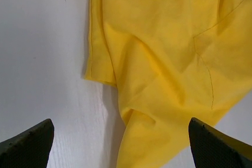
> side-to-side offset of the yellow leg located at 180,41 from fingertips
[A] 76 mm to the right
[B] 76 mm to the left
A
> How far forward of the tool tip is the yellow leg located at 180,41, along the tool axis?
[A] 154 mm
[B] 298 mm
A
